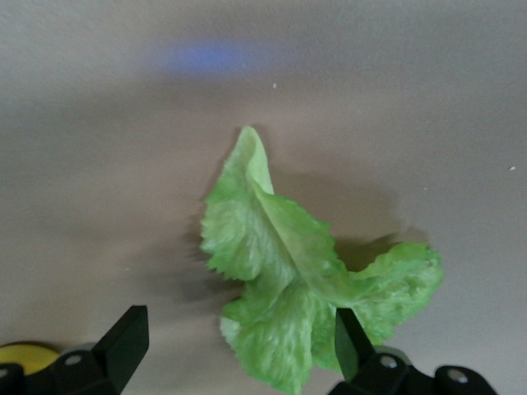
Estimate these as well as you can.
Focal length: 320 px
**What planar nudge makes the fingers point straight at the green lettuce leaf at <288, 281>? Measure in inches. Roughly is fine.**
Roughly 1 inch right and 1 inch up.

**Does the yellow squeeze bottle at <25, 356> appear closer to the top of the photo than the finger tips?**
No.

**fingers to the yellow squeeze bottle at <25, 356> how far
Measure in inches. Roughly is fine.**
About 5 inches straight-line.

